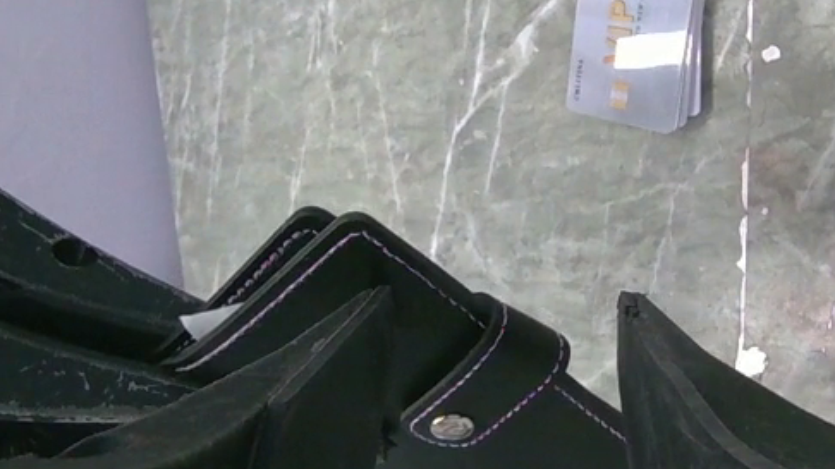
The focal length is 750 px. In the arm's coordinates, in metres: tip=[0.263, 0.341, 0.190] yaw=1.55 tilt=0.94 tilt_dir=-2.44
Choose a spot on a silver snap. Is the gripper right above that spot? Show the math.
Silver snap: pixel (452, 426)
Going straight down, the gripper lands at: (832, 184)
Error right in the picture ≈ -0.016 m
Error up in the picture ≈ -0.034 m
Picture right, in the arm's axes = (cos(yaw), sin(yaw)) = (cos(1.55), sin(1.55)) = (0.021, 1.000)
Picture up, in the arm's axes = (-sin(yaw), cos(yaw)) = (-1.000, 0.021)
Move = error right * picture right + error up * picture up = -0.016 * (0.021, 1.000) + (-0.034) * (-1.000, 0.021) = (0.034, -0.017) m
Goal = tip + move = (0.263, 0.341) + (0.034, -0.017) = (0.297, 0.324) m
Length of the move = sqrt(0.034^2 + (-0.017)^2) = 0.038 m
Lined up (within 0.02 m)? 0.038 >= 0.02, so no
